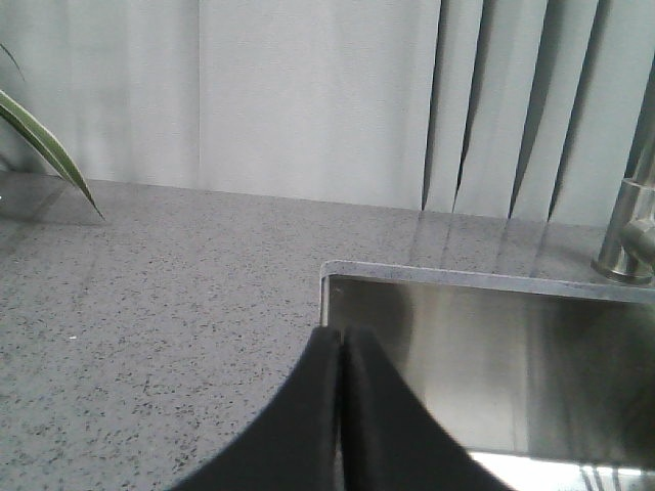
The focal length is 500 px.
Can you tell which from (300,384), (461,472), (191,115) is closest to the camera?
(461,472)

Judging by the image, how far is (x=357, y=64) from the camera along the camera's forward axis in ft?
1.86

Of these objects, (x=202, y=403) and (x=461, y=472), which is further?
(x=202, y=403)

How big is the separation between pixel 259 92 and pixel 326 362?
1.709 feet

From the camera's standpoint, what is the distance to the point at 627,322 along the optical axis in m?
0.47

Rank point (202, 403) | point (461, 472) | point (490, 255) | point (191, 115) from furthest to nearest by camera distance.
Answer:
point (191, 115), point (490, 255), point (202, 403), point (461, 472)

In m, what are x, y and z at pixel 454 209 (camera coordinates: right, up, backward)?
(0.169, 0.015, -0.603)

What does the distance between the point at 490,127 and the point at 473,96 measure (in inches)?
1.59

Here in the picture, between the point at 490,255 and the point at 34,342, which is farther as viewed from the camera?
the point at 490,255

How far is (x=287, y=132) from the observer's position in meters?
0.59

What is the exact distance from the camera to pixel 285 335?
331 millimetres

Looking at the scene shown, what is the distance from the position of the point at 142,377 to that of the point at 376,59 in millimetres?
423

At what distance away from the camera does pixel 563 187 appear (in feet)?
1.97

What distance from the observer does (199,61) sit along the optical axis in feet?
1.83

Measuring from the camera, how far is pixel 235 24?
0.55 metres

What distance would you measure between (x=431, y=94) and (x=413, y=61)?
0.04 metres

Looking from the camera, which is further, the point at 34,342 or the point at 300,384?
the point at 34,342

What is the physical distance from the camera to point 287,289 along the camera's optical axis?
0.39m

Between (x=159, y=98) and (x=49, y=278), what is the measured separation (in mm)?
267

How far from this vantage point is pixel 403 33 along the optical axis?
0.55m

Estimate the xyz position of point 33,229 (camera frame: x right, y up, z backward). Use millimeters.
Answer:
(-248, -7, -451)

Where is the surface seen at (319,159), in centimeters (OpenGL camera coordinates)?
(0.7, 7.4, -59.9)
